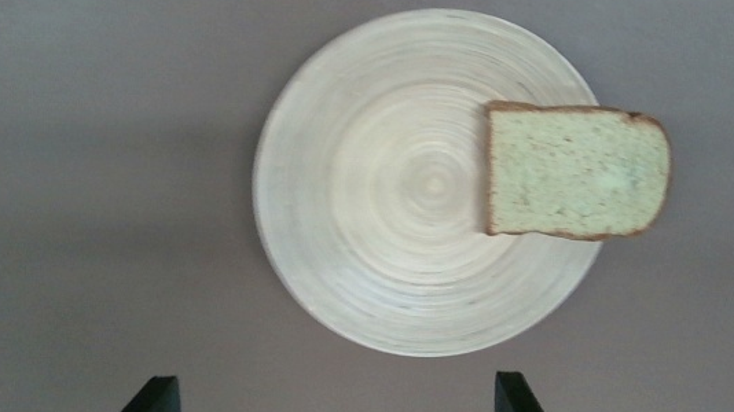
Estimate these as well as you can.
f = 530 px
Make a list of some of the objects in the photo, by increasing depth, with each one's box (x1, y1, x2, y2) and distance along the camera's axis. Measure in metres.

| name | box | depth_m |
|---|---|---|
| bread slice | [487, 102, 671, 240] | 0.430 |
| white round plate | [254, 10, 601, 357] | 0.468 |

